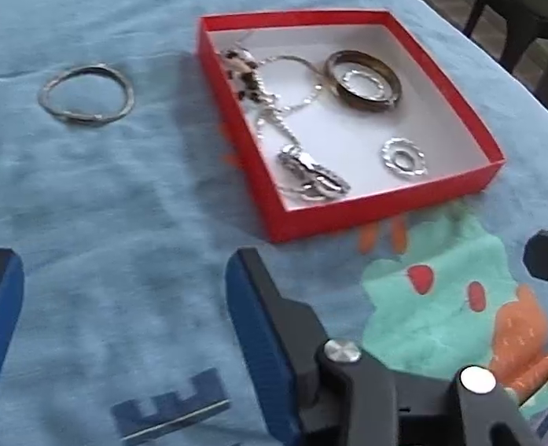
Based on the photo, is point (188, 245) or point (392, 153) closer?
point (188, 245)

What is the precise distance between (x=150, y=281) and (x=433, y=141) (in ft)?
0.889

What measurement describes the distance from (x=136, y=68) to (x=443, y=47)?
1.152 feet

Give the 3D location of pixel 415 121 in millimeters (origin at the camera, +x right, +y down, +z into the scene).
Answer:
(130, -84, 417)

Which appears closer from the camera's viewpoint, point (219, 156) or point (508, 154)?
point (219, 156)

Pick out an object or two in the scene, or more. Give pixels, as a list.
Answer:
- thin silver bangle (87, 95)

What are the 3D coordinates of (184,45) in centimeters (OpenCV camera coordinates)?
(-7.6, -15.7, 40.3)

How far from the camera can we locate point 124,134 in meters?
0.322

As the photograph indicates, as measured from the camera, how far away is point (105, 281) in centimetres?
26.0

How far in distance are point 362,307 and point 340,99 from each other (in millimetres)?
196

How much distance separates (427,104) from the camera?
1.410 feet

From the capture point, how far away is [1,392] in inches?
8.25

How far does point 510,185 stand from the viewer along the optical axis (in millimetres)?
394

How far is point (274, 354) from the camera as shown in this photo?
89 millimetres

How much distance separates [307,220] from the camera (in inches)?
11.96

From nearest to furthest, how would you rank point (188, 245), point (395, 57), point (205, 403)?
point (205, 403) < point (188, 245) < point (395, 57)

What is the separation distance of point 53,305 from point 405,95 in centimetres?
35.0

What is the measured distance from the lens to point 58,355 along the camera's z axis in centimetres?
23.1
